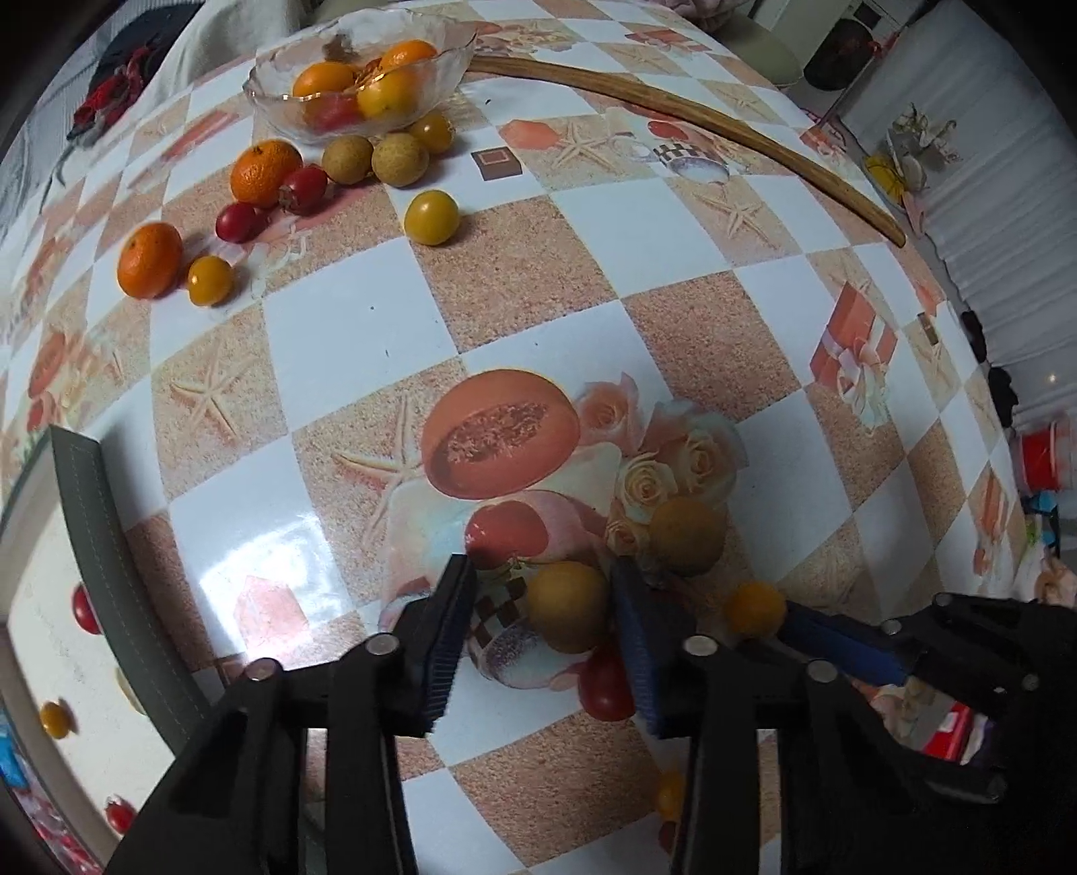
(1) is the long stick located at (740, 135) left or right of the brown fruit located at (569, 606) in this picture?
Solution: right
(2) The brown fruit located at (569, 606) doesn't move, so does the long stick located at (740, 135) have to travel farther from the camera or closer to the camera to get to it?
Solution: closer
(3) Image-space vertical direction needed to move the long stick located at (740, 135) onto the brown fruit located at (569, 606): up or down?
Solution: down
(4) Is the brown fruit located at (569, 606) wider than 1.4 centimeters in width?
Solution: yes
